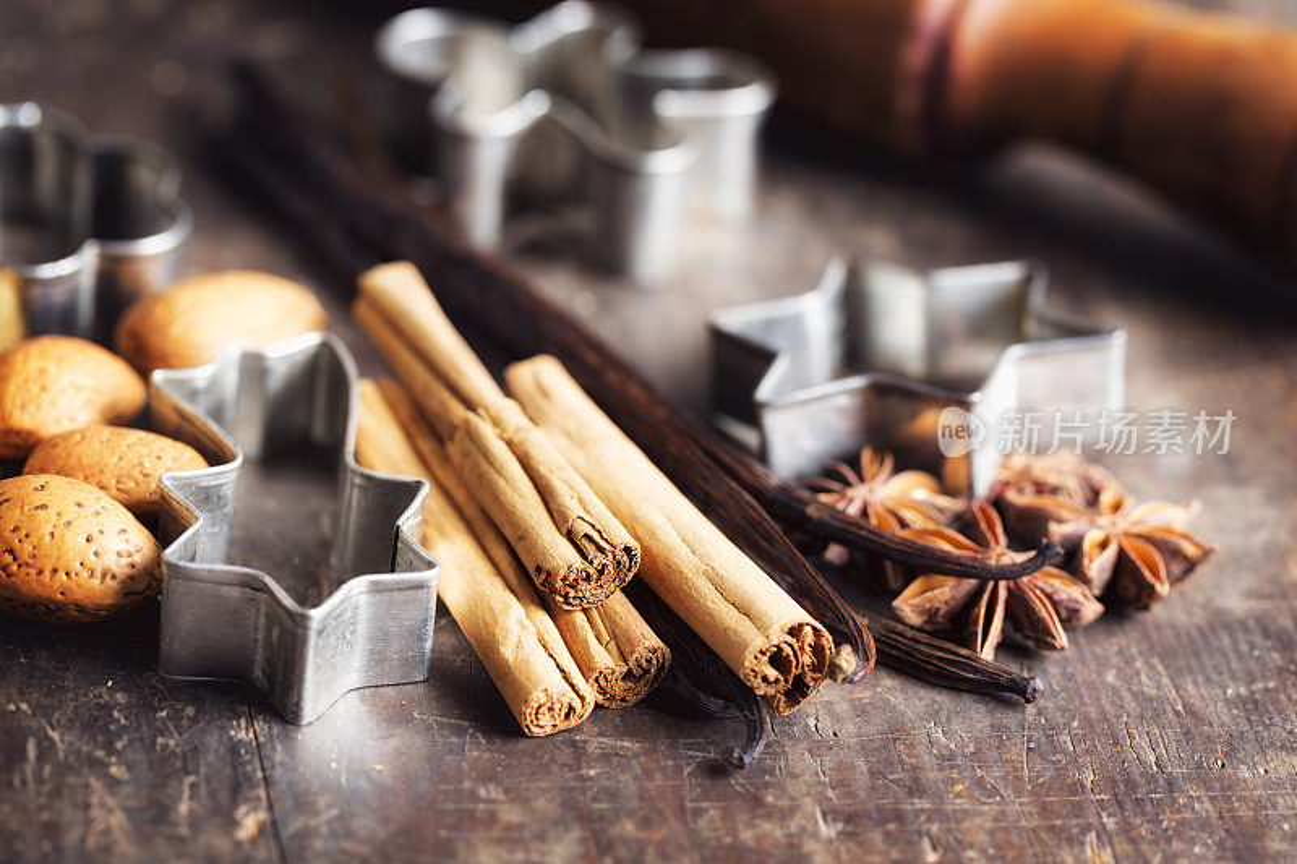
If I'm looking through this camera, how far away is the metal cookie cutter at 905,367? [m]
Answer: 0.349 meters.
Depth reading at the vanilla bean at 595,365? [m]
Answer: 0.320 meters.
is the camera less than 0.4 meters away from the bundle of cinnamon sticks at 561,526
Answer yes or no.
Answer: Yes.
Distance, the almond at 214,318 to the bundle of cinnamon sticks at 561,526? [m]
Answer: 0.070 meters.
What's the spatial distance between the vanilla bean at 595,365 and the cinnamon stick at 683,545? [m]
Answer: 0.048 meters.
